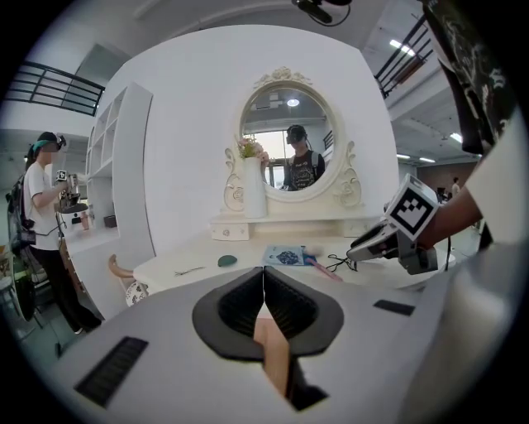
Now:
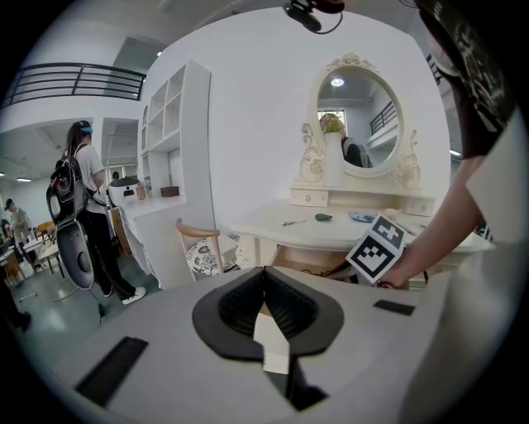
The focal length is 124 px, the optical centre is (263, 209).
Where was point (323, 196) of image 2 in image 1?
[243, 229]
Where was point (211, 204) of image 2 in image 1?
[149, 236]
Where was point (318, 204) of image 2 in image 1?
[239, 237]
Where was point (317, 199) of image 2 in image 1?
[237, 233]
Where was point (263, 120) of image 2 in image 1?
[189, 146]
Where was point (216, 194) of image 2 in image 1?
[152, 225]
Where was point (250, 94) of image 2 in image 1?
[181, 119]
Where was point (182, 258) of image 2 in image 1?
[122, 296]
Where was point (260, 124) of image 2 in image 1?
[187, 151]
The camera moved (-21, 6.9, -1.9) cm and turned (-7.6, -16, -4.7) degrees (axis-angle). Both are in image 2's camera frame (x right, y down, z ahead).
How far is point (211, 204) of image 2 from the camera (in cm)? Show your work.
Match in image 1: (149, 236)
Lens distortion: too large to triangulate
Estimated depth ≈ 101.0 cm
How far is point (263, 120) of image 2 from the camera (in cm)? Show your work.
Match in image 1: (189, 146)
Lens distortion: too large to triangulate
Estimated depth ≈ 66.4 cm
